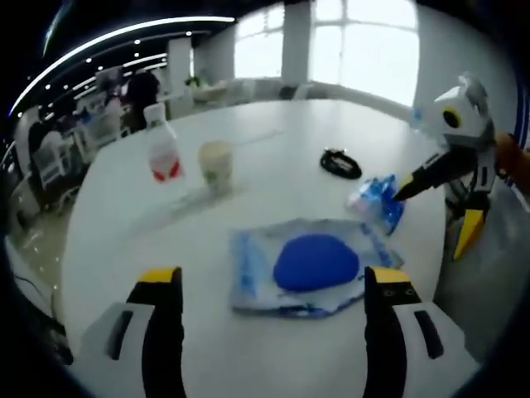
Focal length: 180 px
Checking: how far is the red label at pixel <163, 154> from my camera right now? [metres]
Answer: approx. 0.212 m
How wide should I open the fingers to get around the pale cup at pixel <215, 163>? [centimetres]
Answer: approx. 5.2 cm
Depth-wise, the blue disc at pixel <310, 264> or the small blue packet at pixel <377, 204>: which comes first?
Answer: the blue disc
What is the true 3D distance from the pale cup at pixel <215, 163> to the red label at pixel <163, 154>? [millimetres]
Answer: approx. 86 mm
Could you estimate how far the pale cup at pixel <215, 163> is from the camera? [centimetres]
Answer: approx. 26.8 cm
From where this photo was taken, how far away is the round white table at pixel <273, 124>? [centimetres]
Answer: approx. 66.7 cm
